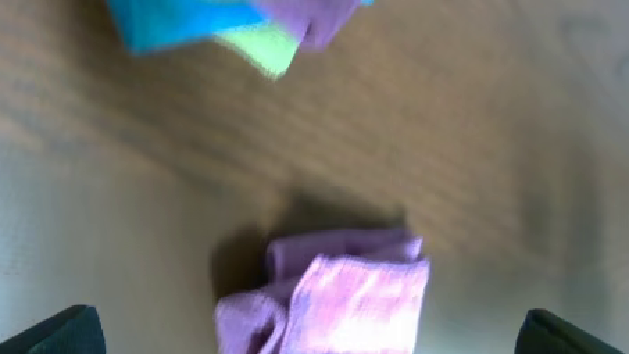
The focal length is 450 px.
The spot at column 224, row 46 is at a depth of 25.9 centimeters.
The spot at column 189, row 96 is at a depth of 25.3 centimeters.
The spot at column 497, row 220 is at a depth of 44.4 centimeters.
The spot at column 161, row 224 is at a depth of 25.7 centimeters.
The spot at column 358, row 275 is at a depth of 27.7 centimeters.
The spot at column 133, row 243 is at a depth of 24.9 centimeters.
